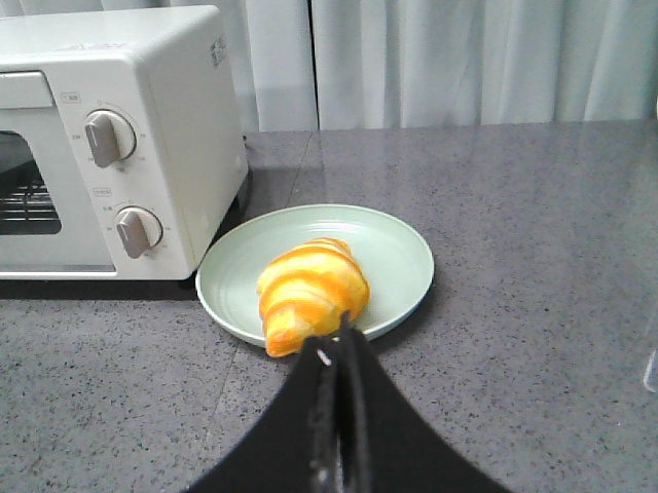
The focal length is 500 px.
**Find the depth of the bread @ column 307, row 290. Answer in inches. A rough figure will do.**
13 inches.

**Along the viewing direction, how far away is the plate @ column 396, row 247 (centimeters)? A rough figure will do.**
46 centimeters, roughly.

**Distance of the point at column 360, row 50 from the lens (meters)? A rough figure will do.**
Looks like 0.70 meters.

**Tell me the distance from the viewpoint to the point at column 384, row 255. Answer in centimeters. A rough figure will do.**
Around 46 centimeters.

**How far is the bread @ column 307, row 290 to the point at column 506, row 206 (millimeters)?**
I get 287 millimeters.

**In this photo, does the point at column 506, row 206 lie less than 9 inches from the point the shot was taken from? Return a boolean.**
false

